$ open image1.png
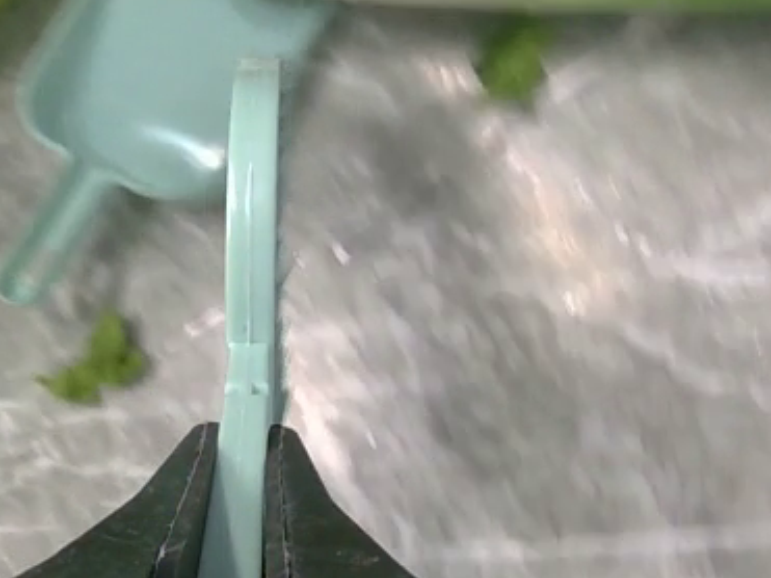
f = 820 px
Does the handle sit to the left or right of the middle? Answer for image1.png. left
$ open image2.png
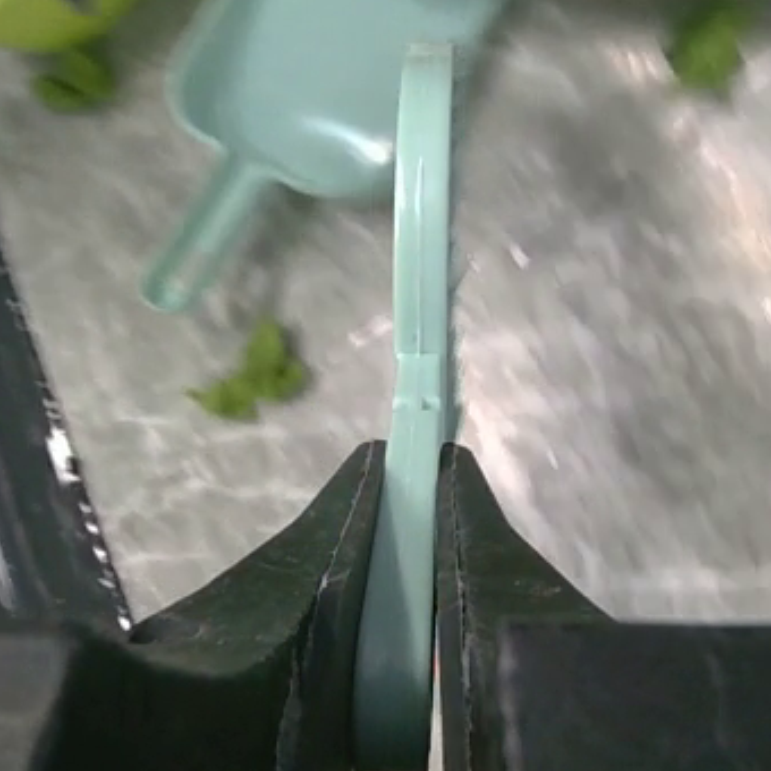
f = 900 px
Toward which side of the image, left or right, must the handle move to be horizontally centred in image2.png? right
